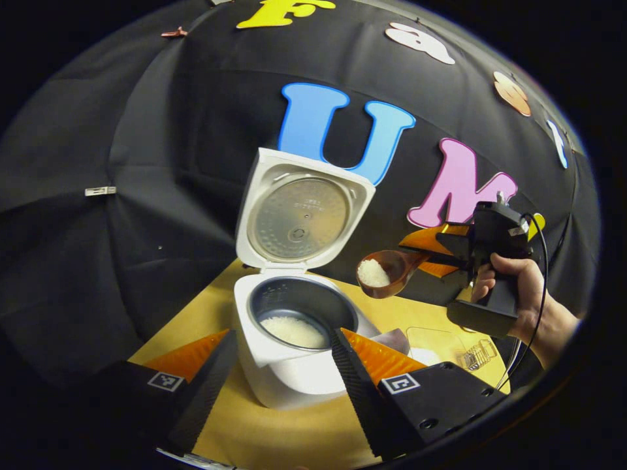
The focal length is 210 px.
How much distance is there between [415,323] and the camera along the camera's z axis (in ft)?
2.035

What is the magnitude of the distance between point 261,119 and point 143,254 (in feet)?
1.992

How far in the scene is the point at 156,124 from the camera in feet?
1.313

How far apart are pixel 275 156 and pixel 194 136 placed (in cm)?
39.4

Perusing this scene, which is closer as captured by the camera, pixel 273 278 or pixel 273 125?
pixel 273 278

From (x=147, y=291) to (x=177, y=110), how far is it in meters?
0.698

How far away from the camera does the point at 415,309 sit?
71.0cm

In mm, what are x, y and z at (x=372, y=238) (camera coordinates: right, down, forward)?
(180, 11, 618)

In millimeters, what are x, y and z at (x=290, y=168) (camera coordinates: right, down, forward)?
(-33, -117, 308)

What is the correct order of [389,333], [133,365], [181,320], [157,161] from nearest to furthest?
[133,365], [389,333], [181,320], [157,161]

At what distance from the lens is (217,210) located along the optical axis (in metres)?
0.606

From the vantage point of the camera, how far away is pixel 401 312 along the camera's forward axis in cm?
66.8

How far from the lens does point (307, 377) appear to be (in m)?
0.174

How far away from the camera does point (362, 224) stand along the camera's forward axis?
596 mm

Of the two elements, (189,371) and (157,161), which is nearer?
(189,371)

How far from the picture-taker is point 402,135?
44.3cm

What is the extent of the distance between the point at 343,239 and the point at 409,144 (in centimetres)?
32.9

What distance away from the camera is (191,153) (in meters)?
0.501

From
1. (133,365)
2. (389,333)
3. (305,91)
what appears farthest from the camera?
(305,91)

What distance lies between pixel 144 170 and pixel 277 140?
0.413m

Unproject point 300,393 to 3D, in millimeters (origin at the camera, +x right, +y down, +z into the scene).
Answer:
(-6, 184, 155)

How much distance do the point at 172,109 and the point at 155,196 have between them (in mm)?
317

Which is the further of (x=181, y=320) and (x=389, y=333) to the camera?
(x=181, y=320)
